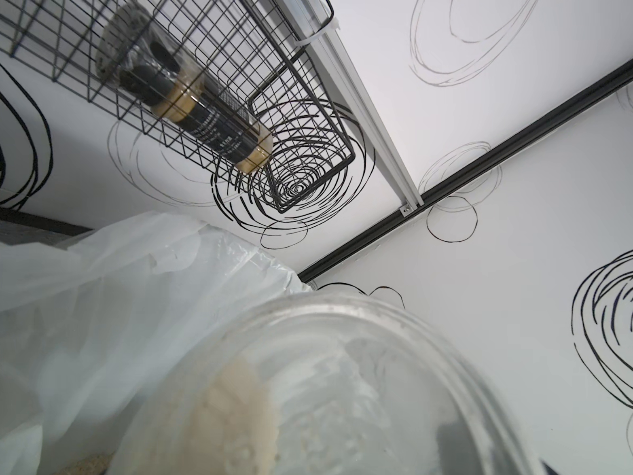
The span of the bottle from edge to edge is 38 millimeters.
